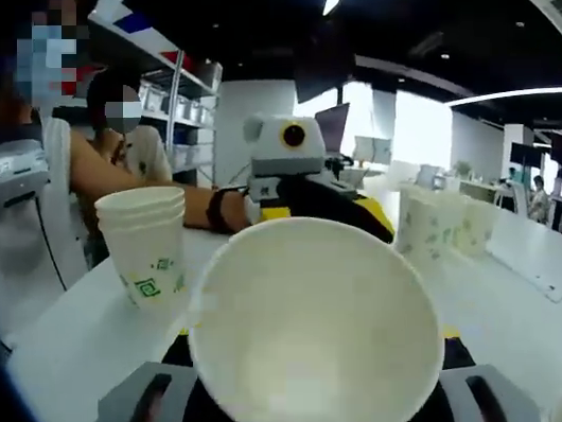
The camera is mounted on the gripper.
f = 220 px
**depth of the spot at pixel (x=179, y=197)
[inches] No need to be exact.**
roughly 6 in

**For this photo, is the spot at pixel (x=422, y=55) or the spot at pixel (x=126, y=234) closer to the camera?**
the spot at pixel (x=126, y=234)

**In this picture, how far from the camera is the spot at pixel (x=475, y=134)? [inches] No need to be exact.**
roughly 144 in

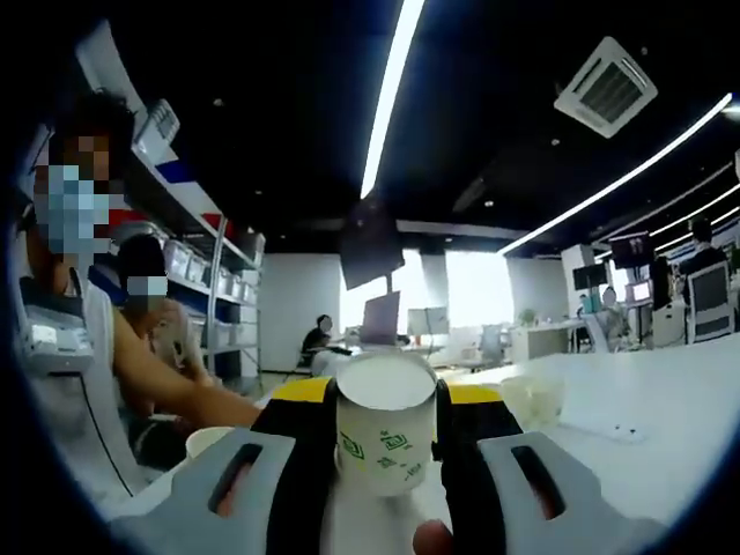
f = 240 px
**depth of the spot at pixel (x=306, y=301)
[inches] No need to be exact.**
roughly 184 in

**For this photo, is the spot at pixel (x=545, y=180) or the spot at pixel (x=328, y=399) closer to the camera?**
the spot at pixel (x=328, y=399)

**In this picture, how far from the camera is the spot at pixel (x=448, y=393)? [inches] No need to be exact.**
roughly 3 in

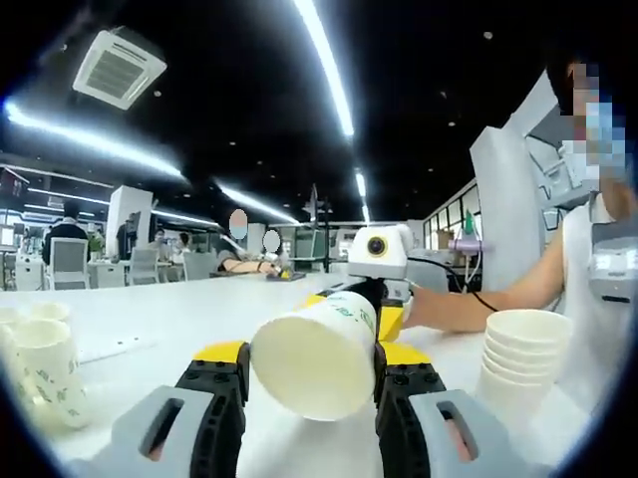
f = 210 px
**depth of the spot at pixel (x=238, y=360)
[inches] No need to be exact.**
roughly 3 in

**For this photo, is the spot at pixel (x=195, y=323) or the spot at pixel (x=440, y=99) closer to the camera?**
the spot at pixel (x=195, y=323)

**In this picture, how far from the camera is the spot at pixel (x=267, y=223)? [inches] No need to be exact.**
roughly 226 in

